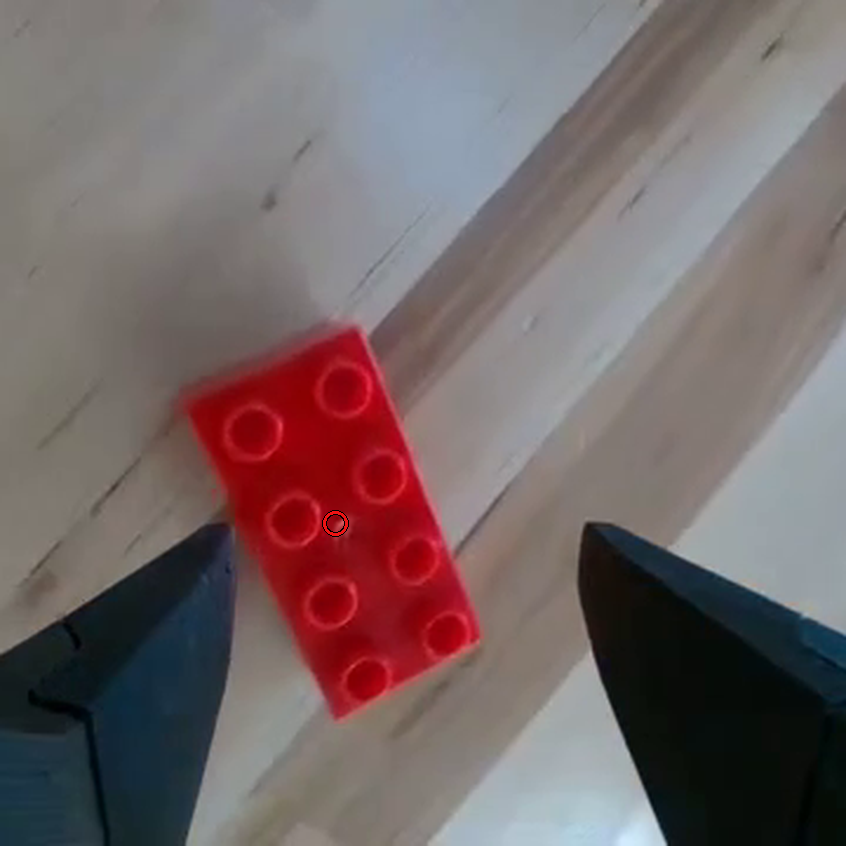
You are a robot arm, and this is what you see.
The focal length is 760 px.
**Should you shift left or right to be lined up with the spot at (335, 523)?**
left

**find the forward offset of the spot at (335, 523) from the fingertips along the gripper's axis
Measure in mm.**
roughly 20 mm

